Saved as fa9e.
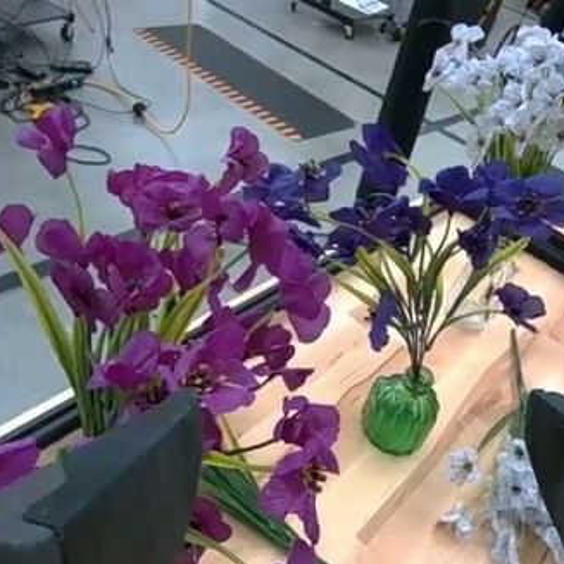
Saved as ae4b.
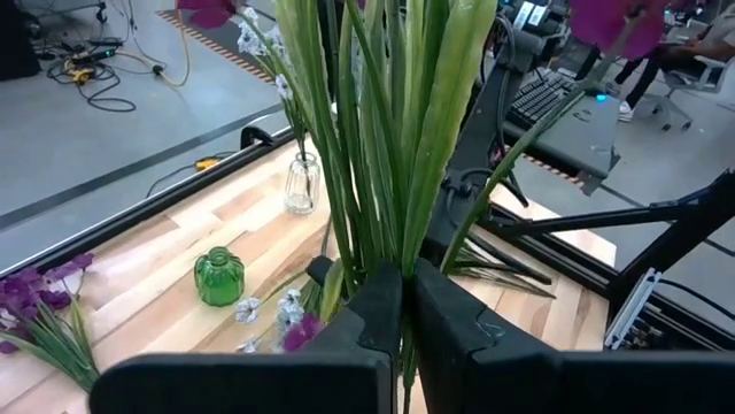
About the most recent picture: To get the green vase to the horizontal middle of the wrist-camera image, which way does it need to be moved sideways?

right

